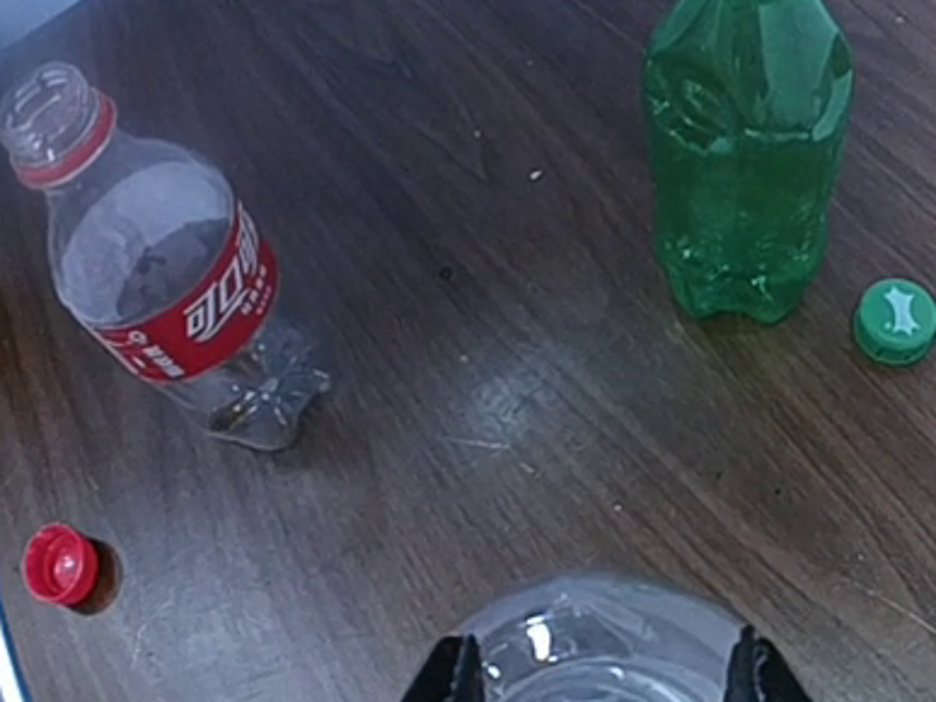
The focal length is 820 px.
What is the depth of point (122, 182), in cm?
18.8
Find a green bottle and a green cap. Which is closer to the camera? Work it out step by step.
Green bottle: at (748, 73), depth ≈ 20.1 cm
Green cap: at (898, 311), depth ≈ 27.5 cm
Compare the depths: 20.1 < 27.5
Closer: green bottle
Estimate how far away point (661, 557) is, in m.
0.246
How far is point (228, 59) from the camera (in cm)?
42.0
